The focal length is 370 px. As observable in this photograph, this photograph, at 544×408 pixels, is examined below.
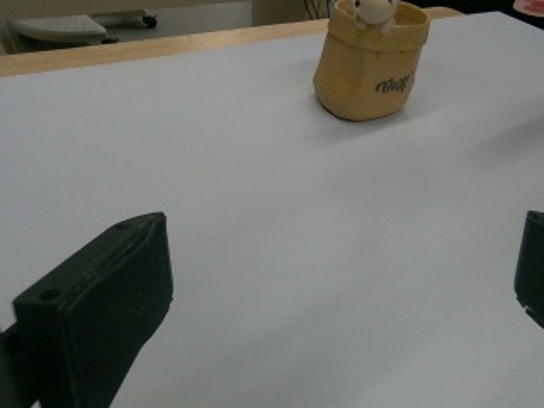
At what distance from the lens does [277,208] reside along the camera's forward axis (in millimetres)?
227

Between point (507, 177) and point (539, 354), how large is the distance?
142 mm

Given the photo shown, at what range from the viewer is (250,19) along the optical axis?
6.829ft

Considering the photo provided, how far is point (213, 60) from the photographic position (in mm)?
372

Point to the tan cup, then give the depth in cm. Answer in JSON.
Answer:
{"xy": [373, 68], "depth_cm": 27.1}

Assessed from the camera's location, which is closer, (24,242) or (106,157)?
(24,242)

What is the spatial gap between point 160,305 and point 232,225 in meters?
0.129

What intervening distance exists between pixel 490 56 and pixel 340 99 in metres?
0.270

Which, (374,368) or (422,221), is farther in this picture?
(422,221)

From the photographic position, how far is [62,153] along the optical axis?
0.838 ft

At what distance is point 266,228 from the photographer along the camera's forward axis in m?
0.215

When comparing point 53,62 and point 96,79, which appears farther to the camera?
point 53,62

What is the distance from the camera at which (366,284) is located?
0.189 m

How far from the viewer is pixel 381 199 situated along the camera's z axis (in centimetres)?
23.7

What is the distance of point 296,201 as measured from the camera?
0.764ft

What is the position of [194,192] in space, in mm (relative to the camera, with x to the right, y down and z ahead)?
(-47, -7, 234)

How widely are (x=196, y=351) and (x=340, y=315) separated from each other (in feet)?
0.223

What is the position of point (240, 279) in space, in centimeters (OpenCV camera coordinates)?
(-1.5, 3.8, 19.0)
